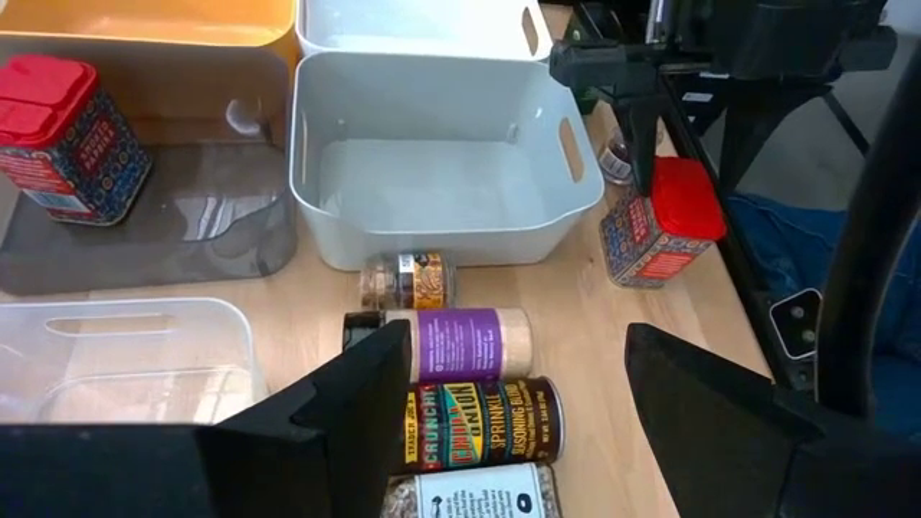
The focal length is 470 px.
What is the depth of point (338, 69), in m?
0.323
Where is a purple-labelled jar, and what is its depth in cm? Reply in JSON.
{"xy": [459, 343], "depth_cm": 26.6}
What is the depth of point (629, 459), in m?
0.293
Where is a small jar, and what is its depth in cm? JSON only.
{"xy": [406, 278], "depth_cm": 28.7}
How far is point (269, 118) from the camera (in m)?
0.351
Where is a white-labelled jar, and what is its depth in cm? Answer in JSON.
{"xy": [468, 495], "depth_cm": 22.9}
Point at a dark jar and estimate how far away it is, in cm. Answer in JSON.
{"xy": [482, 423], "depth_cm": 24.3}
